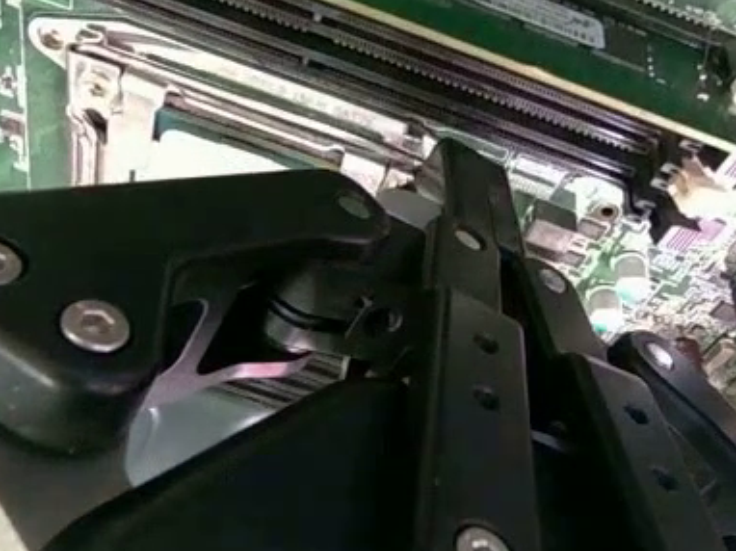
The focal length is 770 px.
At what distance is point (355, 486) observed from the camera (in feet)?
0.252

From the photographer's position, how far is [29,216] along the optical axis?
0.084 m

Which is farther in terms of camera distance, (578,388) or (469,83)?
(469,83)

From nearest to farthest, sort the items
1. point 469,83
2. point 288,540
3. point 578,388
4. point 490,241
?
point 288,540 → point 578,388 → point 490,241 → point 469,83

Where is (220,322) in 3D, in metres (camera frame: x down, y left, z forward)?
(0.006, 0.020, 0.104)

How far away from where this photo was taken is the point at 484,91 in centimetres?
14.9

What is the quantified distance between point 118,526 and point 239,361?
1.81 inches

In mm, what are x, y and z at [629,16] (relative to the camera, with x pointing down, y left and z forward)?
(-46, -46, 130)

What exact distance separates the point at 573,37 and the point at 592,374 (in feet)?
0.181

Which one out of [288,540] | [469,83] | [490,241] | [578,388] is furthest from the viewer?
[469,83]

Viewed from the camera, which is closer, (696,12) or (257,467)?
(257,467)

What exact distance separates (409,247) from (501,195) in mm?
33

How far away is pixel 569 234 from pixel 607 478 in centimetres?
9.2

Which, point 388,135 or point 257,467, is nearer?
point 257,467

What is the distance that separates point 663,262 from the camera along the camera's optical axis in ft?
0.584

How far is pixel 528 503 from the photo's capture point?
0.073m

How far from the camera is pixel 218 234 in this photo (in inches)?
3.77

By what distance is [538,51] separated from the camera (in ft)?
0.375

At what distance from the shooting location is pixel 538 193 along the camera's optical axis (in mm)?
170

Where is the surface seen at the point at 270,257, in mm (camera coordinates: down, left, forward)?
(-2, 13, 101)

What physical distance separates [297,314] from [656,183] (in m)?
0.078

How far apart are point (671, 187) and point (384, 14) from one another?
69mm

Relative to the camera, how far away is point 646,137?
14.9 cm
